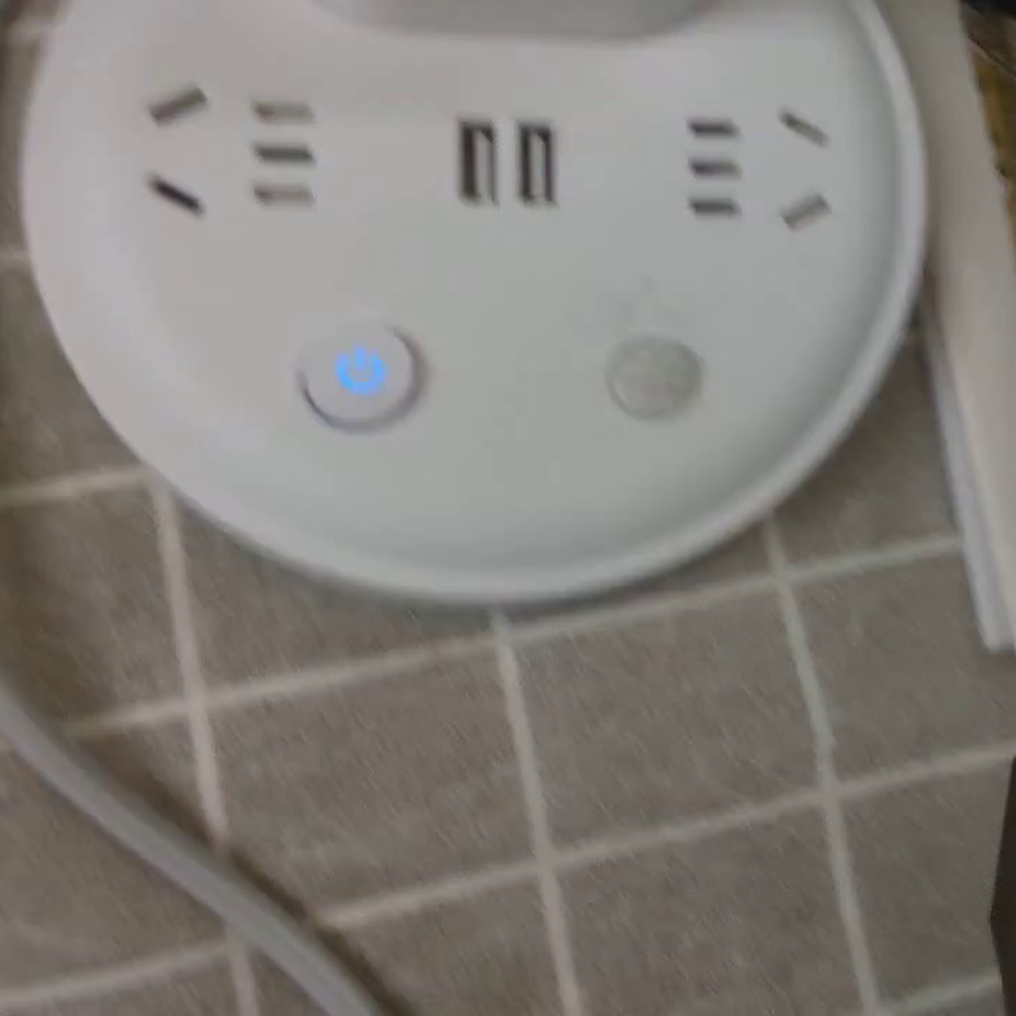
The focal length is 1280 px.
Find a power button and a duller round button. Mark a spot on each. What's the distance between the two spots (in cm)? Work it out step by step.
Power button: pixel (360, 375), depth ~ 17.8 cm
Duller round button: pixel (653, 378), depth ~ 18.8 cm
Difference in the image plane ~ 4.1 cm
Depth difference = 18.8 - 17.8 = 1.0 cm
Straight-line distance = sqrt(difference in the image plane**2 + depth difference**2) = sqrt(4.1**2 + 1.0**2) = 4.2 cm
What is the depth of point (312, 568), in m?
0.177
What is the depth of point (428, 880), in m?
0.199
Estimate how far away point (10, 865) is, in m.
0.187
